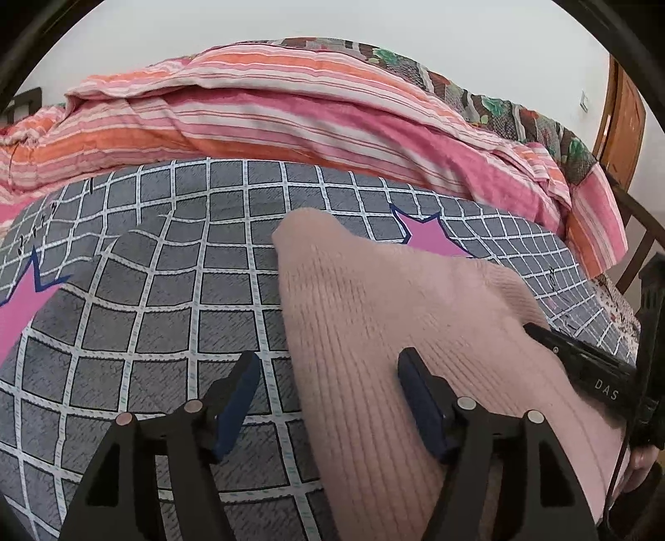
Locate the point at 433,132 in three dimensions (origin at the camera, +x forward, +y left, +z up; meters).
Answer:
(0.307, -0.156, 0.234)

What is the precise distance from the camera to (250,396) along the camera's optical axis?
9.5 cm

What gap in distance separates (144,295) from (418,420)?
183 millimetres

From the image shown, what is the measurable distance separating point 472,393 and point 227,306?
6.03 inches

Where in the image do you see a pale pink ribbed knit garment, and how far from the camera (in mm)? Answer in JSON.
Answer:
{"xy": [395, 308], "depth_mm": 143}

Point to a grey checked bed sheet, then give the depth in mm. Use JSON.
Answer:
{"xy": [166, 300], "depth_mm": 151}

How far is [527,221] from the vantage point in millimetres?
365

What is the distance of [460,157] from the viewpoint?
1.063 ft

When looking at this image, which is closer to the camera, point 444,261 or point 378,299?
point 378,299

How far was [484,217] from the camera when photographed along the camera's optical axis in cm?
34.1

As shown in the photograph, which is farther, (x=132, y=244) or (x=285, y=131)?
(x=285, y=131)

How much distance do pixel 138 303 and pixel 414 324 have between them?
0.590ft

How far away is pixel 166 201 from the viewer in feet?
0.742

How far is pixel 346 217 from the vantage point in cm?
27.0

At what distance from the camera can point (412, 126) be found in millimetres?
297

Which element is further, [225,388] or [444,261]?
[444,261]

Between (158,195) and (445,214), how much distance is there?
36.5cm

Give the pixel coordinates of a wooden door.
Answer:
[624, 112]

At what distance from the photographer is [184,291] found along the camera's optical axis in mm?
162

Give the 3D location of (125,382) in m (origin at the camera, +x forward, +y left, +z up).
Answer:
(0.100, 0.111, -0.051)
